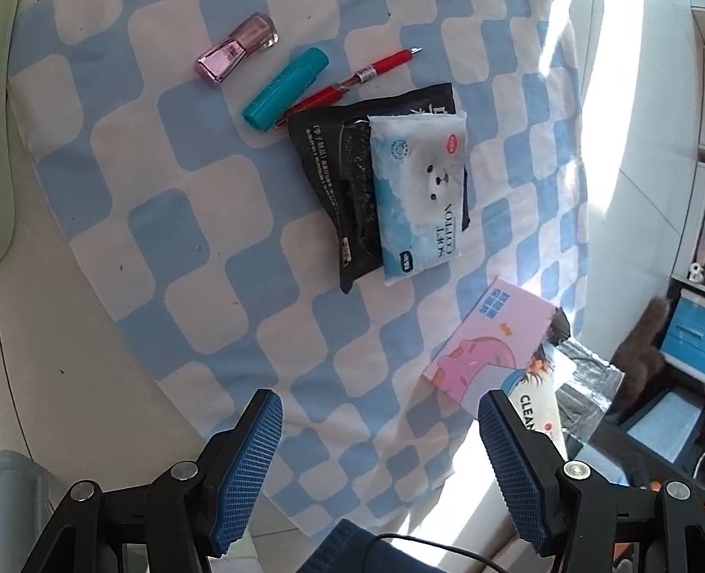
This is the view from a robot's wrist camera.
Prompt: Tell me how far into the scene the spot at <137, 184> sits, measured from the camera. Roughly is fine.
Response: 0.22 meters

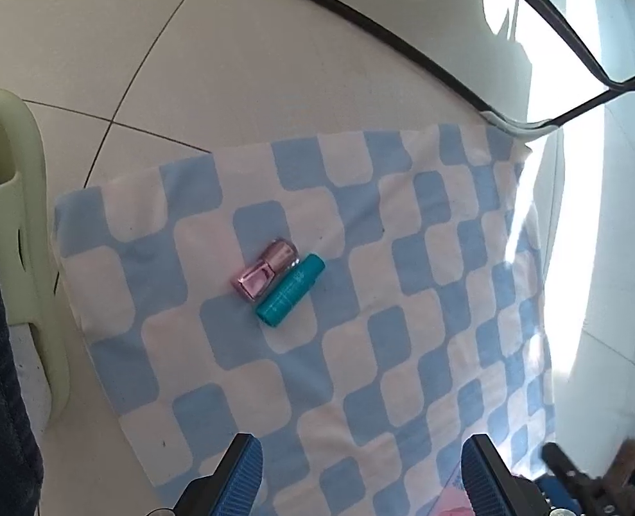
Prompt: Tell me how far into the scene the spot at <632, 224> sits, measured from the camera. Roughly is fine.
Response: 0.75 meters

